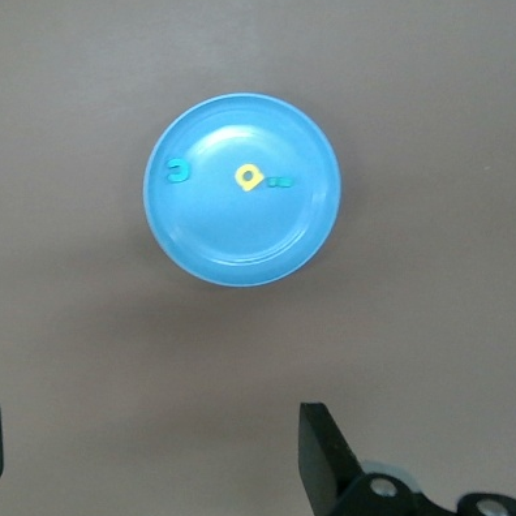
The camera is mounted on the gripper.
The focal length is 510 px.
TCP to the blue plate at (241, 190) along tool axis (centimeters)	37.2
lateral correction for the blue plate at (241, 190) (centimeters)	right by 7.0
